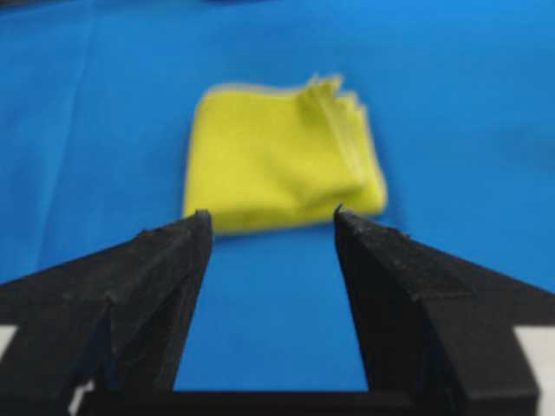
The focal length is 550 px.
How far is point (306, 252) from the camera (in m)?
0.401
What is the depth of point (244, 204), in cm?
42.1
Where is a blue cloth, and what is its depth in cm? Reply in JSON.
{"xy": [451, 104], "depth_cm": 47.9}
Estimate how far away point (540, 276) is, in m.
0.366
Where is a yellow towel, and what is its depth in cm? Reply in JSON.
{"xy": [277, 156], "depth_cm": 44.8}
